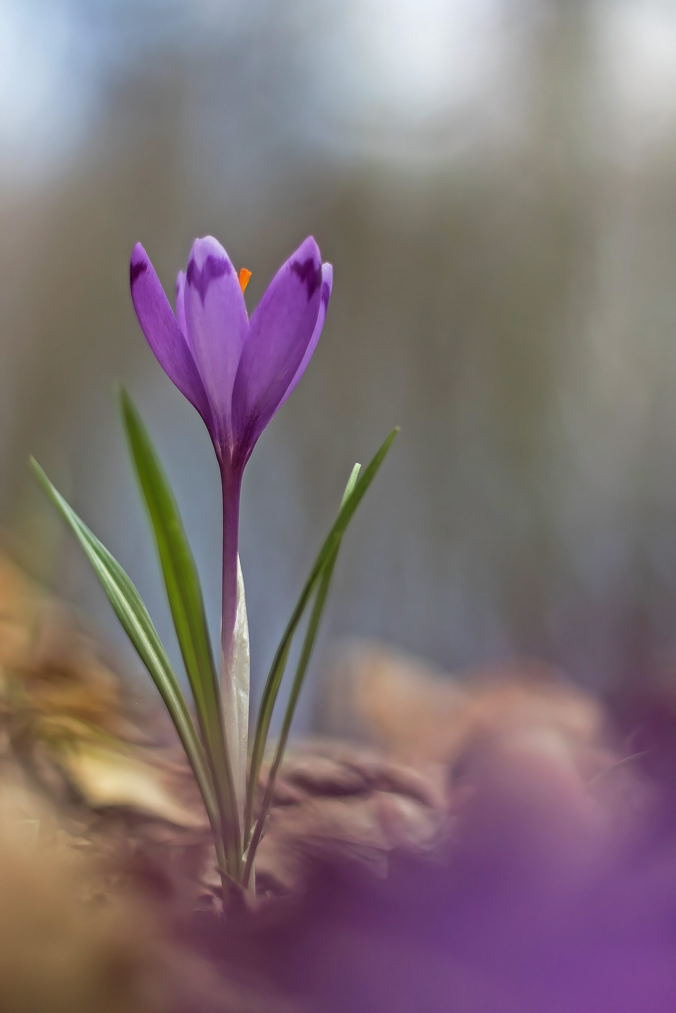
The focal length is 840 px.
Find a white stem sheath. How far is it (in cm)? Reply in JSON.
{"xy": [237, 697], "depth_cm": 16.0}
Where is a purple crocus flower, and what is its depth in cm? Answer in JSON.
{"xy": [233, 357], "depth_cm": 14.5}
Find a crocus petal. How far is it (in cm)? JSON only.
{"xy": [277, 343], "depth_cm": 14.3}
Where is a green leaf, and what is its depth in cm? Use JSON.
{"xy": [185, 615], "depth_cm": 14.9}
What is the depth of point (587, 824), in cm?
10.0
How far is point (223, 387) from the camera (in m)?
0.15
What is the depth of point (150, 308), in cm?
14.7
